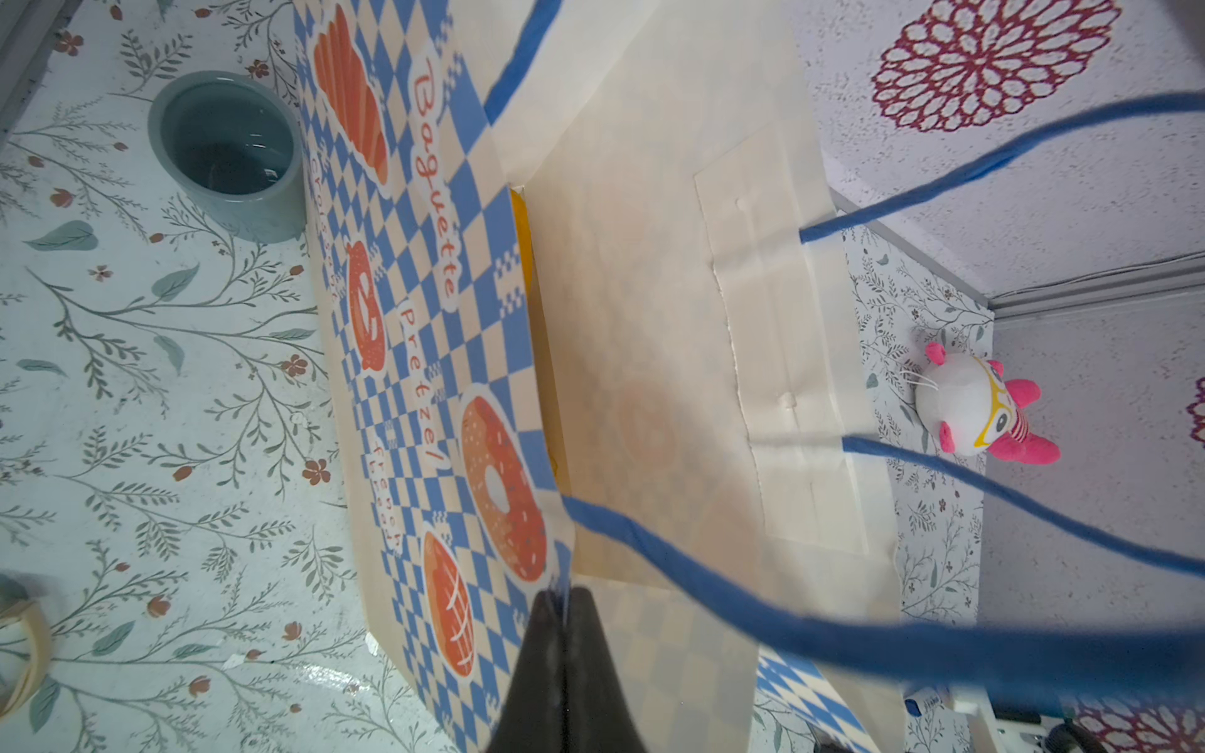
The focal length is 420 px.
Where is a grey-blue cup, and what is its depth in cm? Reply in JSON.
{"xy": [223, 132], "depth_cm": 28.7}
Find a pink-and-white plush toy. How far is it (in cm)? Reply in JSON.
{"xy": [968, 406], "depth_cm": 52.5}
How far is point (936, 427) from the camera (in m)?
0.552
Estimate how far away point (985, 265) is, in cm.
67.2
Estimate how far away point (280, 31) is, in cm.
33.6
